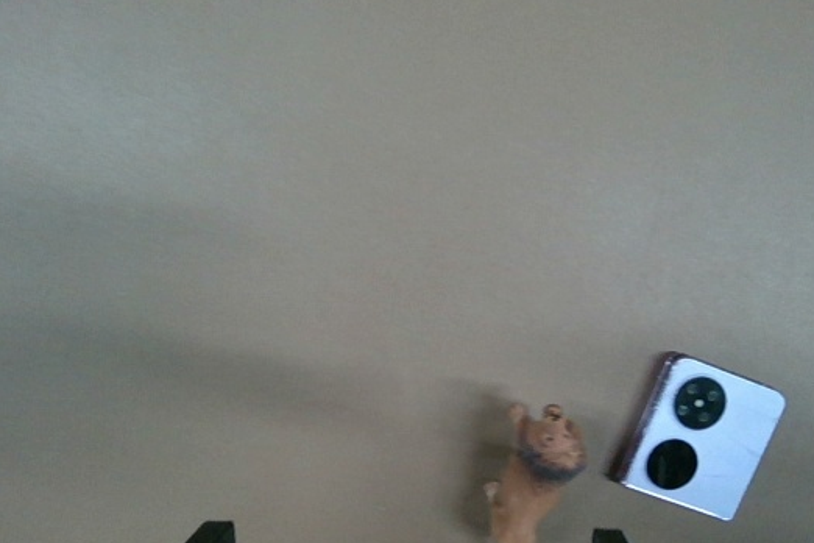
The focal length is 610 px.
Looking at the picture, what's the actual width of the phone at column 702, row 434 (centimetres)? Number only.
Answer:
7.6
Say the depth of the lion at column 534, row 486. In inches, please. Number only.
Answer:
12.0
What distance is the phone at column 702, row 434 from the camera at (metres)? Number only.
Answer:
0.352
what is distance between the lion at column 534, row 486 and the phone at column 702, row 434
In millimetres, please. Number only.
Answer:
116
